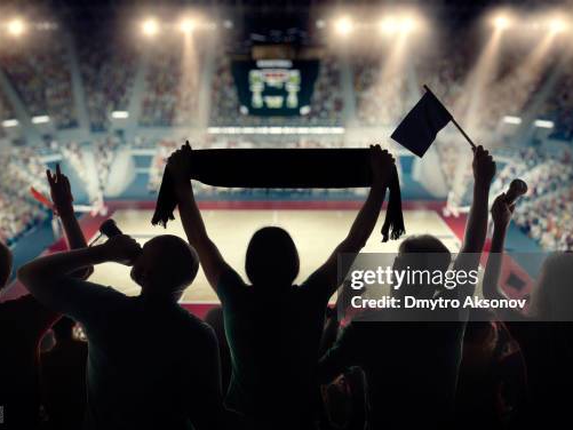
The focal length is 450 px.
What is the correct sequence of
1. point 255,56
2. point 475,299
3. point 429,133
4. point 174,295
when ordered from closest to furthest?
point 174,295 < point 475,299 < point 429,133 < point 255,56

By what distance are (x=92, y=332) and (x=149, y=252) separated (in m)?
0.37

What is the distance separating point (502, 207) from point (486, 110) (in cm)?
2272

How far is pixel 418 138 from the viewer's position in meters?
3.33

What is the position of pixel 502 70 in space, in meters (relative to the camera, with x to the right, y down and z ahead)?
(11.32, -7.58, 23.94)

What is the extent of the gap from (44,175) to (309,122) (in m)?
12.2

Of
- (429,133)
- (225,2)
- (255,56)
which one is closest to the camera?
(429,133)

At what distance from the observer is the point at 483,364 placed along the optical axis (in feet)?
7.96

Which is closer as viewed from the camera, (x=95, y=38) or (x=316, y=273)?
(x=316, y=273)

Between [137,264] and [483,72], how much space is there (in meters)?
26.3

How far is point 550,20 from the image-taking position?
23071mm

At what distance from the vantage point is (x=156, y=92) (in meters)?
23.6

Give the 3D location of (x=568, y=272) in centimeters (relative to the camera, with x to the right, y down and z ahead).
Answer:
(137, 28, 223)

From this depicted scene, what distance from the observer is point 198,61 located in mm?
24643

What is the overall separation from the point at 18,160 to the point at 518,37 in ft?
83.7

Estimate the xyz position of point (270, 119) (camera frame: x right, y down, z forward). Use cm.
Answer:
(-80, -472, 2224)

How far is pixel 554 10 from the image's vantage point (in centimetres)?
2109

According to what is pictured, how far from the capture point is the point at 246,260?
1844 millimetres

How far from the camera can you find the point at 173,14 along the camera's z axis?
71.8ft

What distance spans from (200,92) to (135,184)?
21.3 feet

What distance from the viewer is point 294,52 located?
14051mm

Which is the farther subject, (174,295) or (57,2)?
(57,2)

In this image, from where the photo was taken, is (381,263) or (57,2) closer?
(381,263)
